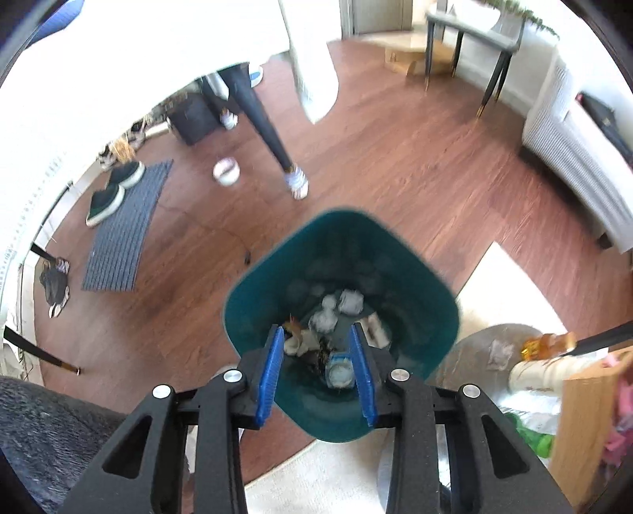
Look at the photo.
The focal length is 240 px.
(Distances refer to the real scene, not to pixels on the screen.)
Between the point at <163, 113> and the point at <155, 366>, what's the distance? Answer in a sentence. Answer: A straight line from the point at <163, 113> to the point at <155, 366> would be 86.0 cm long.
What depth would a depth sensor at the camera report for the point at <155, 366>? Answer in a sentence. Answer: From the lens, the point at <155, 366> is about 51.4 cm away.
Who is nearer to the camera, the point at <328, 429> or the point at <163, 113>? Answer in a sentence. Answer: Of the two, the point at <328, 429> and the point at <163, 113>, the one nearest the camera is the point at <328, 429>.
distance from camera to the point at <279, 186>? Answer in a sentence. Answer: The estimated depth of the point at <279, 186> from the camera is 67.1 cm.
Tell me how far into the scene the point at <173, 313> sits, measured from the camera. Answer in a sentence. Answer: Looking through the camera, the point at <173, 313> is about 56.4 cm away.
